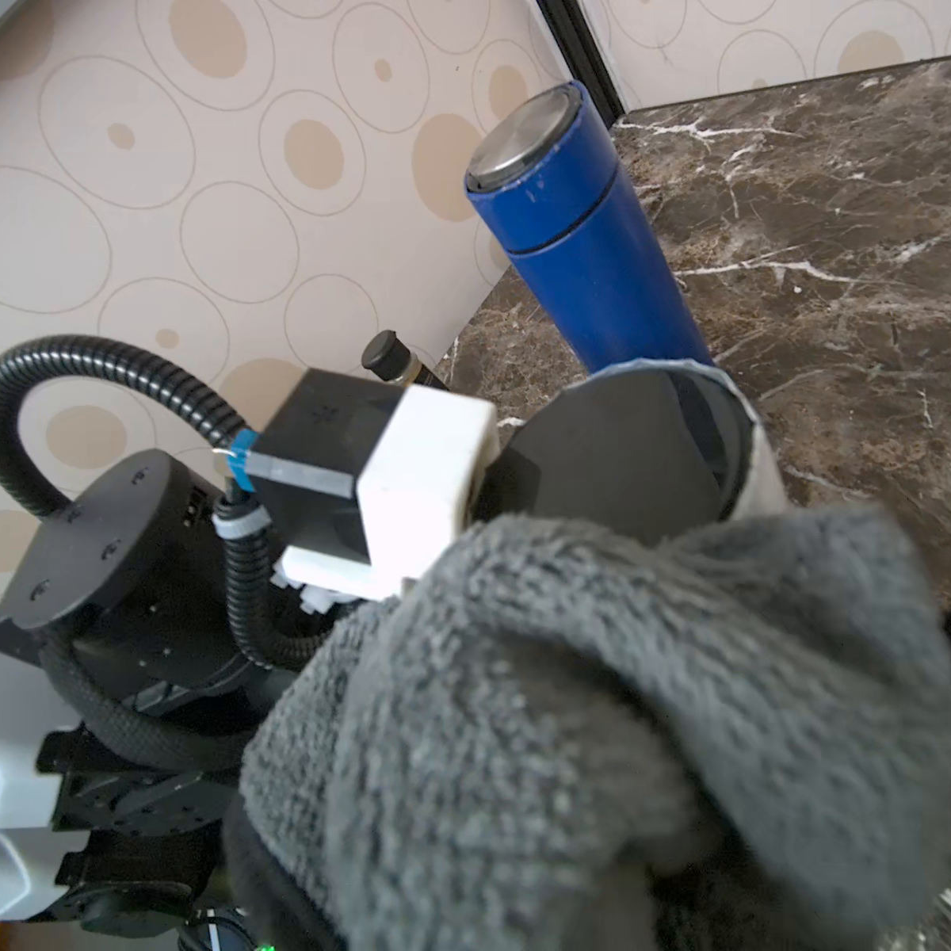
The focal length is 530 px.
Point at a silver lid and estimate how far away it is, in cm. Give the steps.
Position in the image: (528, 130)
Edge pixels: (472, 188), (573, 86)
Apparent size = sqrt((573 - 472)^2 + (188 - 86)^2) = 144 px
Real size ≈ 5.6 cm
Distance from the camera = focal length * real size / apparent size = 530 * 5.6 / 144 = 20.6 cm
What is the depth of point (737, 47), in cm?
55.1
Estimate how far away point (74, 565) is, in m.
0.156
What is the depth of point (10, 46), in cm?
39.7
